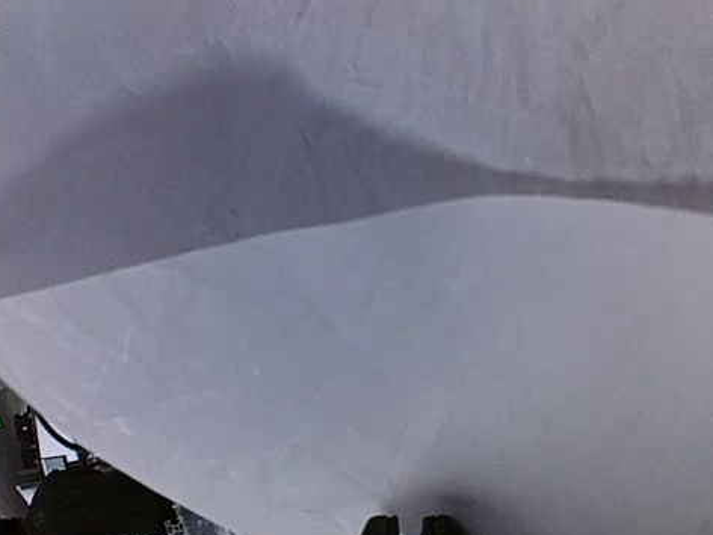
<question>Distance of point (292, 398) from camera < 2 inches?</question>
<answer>nope</answer>
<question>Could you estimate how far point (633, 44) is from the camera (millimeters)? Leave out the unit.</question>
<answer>59</answer>
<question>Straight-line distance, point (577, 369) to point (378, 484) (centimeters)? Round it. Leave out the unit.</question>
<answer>5</answer>
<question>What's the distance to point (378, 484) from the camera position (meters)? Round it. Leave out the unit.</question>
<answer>0.10</answer>
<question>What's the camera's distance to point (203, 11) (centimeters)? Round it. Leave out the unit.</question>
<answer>12</answer>
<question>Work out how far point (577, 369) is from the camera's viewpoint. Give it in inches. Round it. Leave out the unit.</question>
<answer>3</answer>
